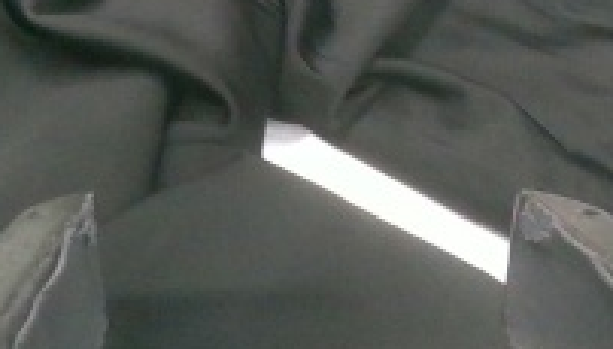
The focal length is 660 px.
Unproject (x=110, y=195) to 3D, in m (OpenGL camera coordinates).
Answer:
(-0.049, -0.005, -0.158)

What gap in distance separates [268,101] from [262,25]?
28 millimetres

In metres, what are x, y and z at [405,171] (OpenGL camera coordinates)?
(0.028, 0.001, -0.196)

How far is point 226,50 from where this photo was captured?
18.7 cm

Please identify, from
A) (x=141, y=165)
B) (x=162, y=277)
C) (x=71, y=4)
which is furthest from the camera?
(x=71, y=4)

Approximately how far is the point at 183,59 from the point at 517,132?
10.7cm

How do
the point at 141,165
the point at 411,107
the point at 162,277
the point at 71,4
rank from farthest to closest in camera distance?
the point at 411,107, the point at 71,4, the point at 141,165, the point at 162,277

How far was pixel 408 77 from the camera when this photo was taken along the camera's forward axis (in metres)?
0.217

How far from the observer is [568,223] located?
91mm

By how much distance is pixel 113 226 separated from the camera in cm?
15.4

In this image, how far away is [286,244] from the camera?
0.160m

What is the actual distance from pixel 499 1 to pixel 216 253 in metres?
0.156

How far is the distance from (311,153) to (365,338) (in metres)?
0.063

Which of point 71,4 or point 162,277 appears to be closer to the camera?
point 162,277

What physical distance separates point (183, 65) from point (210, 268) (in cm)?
6.1

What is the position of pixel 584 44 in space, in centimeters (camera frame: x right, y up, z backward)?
(9.5, 4.5, -24.0)

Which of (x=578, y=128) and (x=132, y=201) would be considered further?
(x=578, y=128)

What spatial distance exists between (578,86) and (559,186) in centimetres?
4.4

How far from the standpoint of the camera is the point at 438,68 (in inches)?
8.75

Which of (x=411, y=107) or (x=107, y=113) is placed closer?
(x=107, y=113)

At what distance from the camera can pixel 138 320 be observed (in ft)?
0.448

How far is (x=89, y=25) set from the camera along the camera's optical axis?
18.1 centimetres

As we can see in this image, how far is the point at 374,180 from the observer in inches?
7.62
